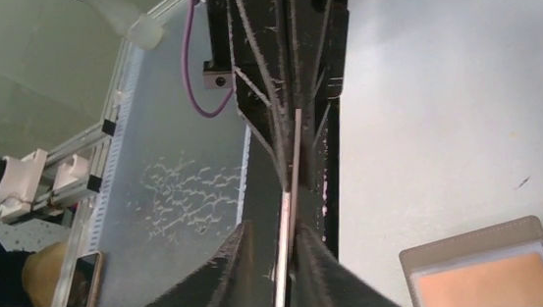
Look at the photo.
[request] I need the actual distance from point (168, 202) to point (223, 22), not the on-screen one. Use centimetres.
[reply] I get 44.2 cm.
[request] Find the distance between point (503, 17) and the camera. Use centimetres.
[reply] The depth is 39.6 cm.
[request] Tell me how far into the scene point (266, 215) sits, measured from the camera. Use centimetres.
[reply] 48.3 cm from the camera.
